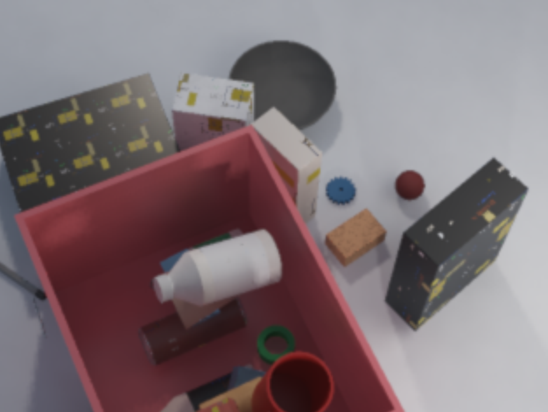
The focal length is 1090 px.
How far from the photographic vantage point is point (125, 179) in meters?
1.29

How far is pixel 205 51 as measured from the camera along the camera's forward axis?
1650mm

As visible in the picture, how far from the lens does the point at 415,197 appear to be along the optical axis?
1.51 meters

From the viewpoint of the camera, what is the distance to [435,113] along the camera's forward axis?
1606 millimetres

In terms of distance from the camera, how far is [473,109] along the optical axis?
5.283ft

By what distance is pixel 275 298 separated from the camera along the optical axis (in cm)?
146.2

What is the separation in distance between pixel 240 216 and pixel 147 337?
0.23 meters

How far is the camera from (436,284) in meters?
1.32

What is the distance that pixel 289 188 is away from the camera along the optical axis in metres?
1.42

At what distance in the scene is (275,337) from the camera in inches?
56.54

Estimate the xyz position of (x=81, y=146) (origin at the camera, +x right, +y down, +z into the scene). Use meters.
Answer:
(-0.256, -0.079, 1.468)

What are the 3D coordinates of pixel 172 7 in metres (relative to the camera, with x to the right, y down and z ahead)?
(-0.156, -0.304, 1.687)

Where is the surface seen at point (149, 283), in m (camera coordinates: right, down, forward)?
(-0.166, 0.103, 1.470)
